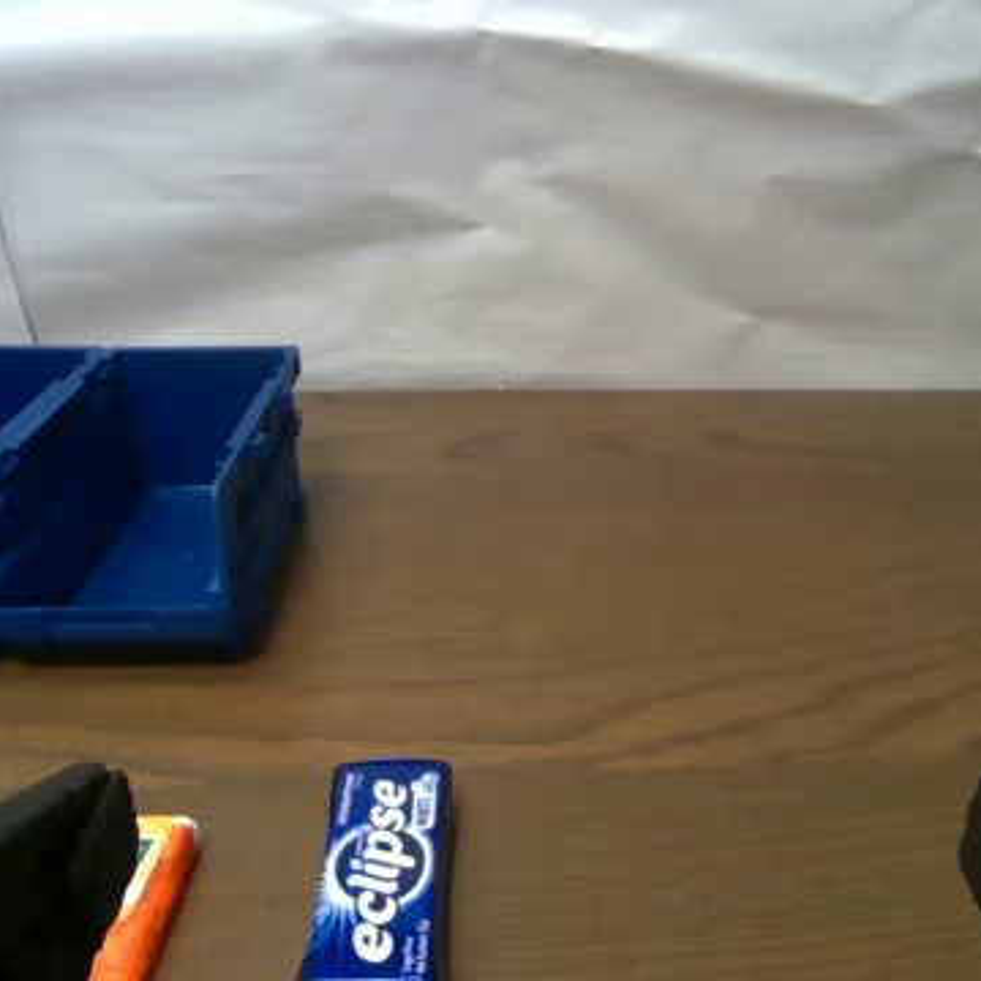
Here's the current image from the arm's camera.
Moving sideways at a steady speed, the blue tray at <28, 491> would exit the picture slowest by heading which way, right or left?
A. right
B. left
A. right
After turning this image 90 degrees to the right, is the blue tray at <28, 491> in the top or bottom half?
A. top
B. bottom
A. top
